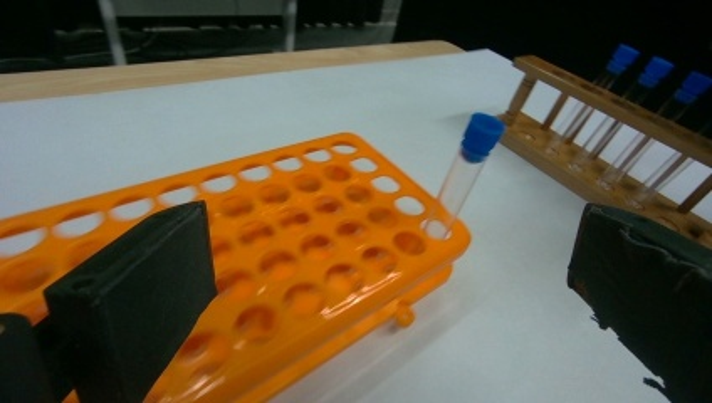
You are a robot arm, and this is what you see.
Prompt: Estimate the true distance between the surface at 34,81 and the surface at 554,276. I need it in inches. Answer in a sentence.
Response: It's about 19.8 inches.

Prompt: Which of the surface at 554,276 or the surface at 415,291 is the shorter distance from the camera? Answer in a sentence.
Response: It looks like the surface at 415,291 is nearer.

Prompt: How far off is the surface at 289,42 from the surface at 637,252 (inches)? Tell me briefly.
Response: About 75.4 inches.

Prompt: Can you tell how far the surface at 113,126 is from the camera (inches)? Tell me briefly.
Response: Roughly 11.8 inches from the viewpoint.

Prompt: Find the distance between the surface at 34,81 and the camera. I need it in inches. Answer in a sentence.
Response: That's 14.0 inches.

